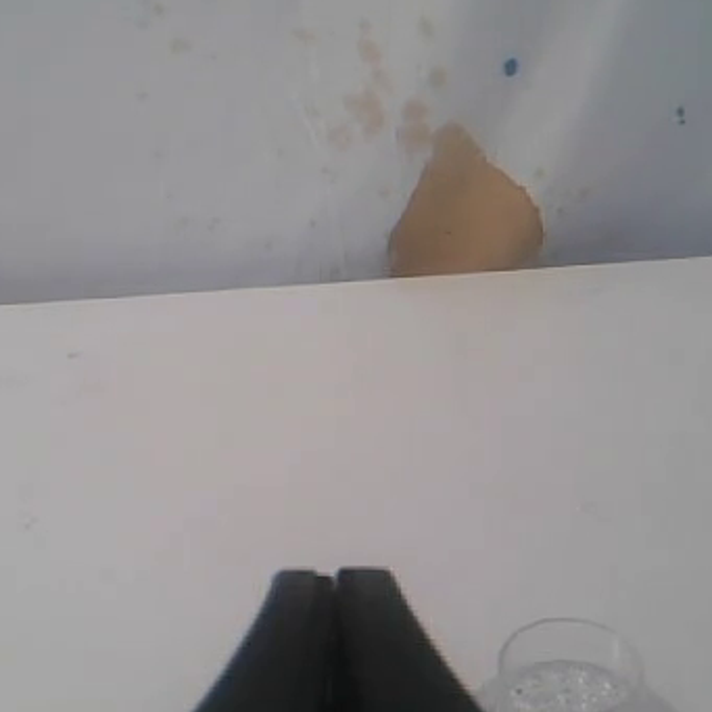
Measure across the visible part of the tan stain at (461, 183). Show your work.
Actual span ≈ 10.4 cm
Endpoints: (458, 125), (467, 271)
Span in the image = √((467 - 458)² + (271 - 125)²) = 146 px
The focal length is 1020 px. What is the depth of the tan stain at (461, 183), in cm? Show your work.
Distance = focal length · actual span / span in the image = 1020 · 10.4 / 146 = 72.7 cm
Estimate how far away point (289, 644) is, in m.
0.10
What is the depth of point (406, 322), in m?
0.64
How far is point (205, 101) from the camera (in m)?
0.66
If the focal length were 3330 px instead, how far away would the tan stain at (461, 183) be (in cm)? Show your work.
Distance = focal length · actual span / span in the image = 3330 · 10.4 / 146 = 237.2 cm
